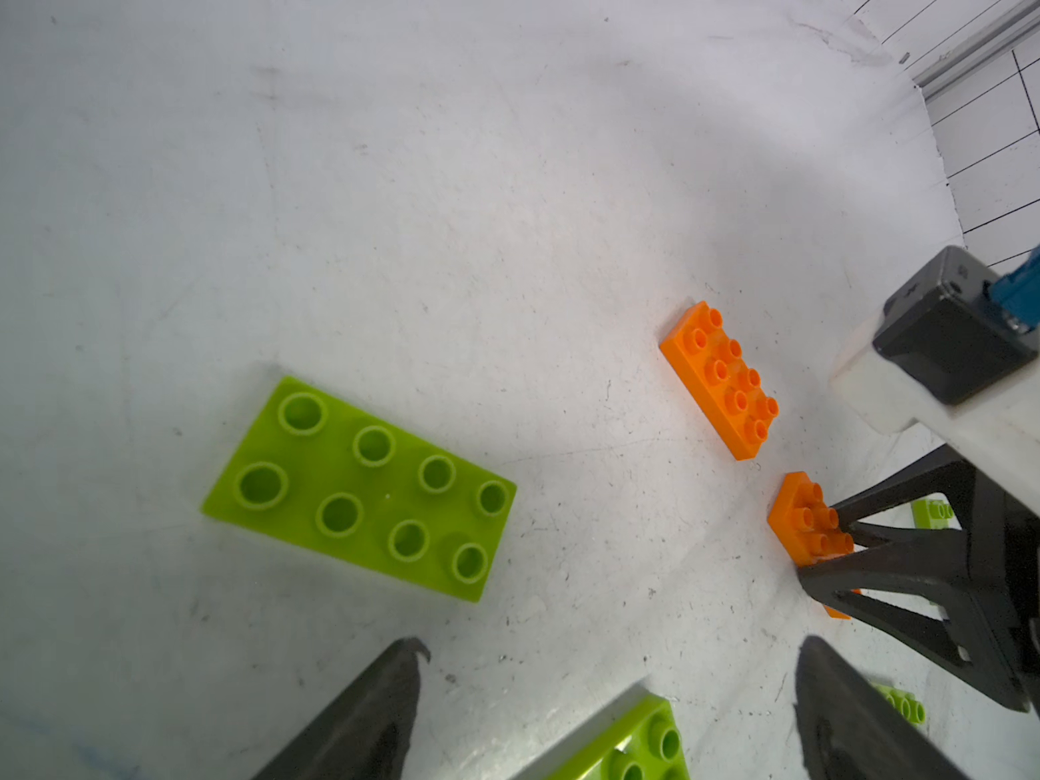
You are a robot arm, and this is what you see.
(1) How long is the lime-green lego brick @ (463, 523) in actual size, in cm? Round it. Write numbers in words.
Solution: six centimetres
